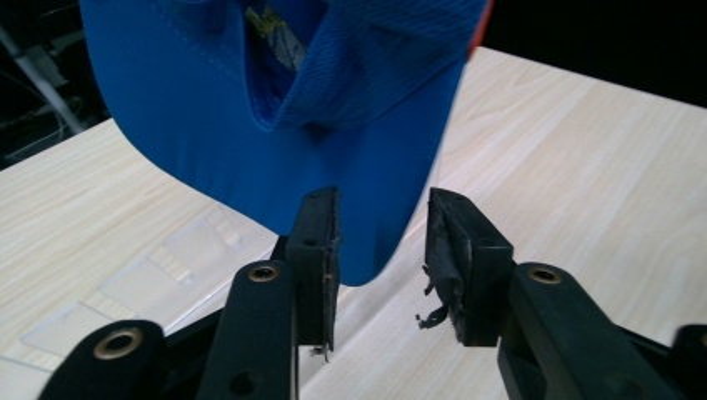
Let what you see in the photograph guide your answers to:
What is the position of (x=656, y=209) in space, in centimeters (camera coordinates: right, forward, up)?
(23.1, 27.1, -0.7)

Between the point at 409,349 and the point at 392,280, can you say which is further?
the point at 392,280

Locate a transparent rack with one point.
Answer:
(142, 284)

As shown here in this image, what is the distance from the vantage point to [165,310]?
9.15 inches

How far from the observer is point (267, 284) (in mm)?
69

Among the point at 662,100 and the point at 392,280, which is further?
the point at 662,100

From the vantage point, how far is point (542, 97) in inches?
14.99

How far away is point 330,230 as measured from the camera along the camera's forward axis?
86 millimetres

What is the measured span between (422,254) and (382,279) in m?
0.04

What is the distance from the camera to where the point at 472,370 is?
0.684 ft

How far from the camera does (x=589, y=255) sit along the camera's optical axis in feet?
0.82

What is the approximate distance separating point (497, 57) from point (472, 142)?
0.578ft

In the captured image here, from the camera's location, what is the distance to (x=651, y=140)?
0.32m

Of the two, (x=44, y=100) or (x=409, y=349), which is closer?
(x=409, y=349)

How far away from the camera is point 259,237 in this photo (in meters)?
0.29

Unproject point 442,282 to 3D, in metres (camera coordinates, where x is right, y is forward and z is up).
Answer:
(0.021, 0.084, -0.019)

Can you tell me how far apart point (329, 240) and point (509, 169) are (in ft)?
0.90

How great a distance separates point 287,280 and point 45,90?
1658 millimetres
